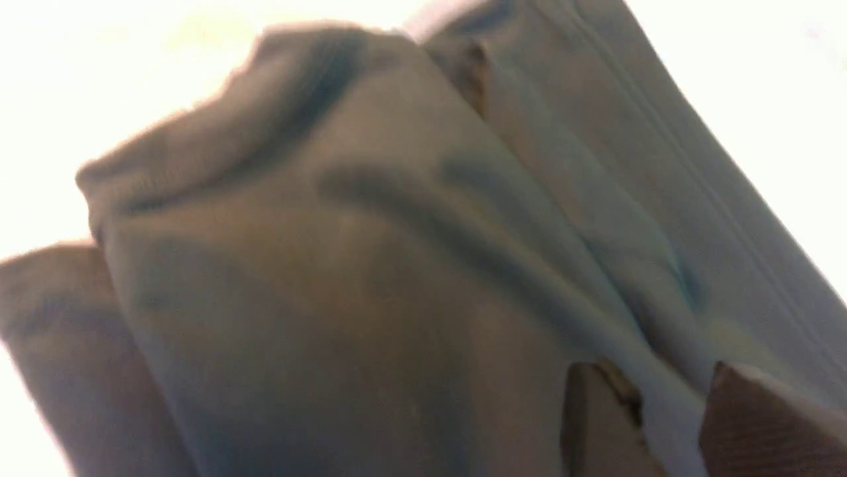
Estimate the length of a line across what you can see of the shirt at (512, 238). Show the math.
Real size: about 25.2 cm
Edges: (94, 238), (791, 238)
Size in pixels = 791 - 94 = 697 px
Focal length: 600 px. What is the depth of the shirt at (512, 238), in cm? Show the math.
Depth = focal length * real size / size in pixels = 600 * 25.2 / 697 = 21.7 cm
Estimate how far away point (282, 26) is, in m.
0.236
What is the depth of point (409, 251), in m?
0.218
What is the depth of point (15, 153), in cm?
22.4
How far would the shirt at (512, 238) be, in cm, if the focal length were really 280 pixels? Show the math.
Depth = focal length * real size / size in pixels = 280 * 25.2 / 697 = 10.1 cm
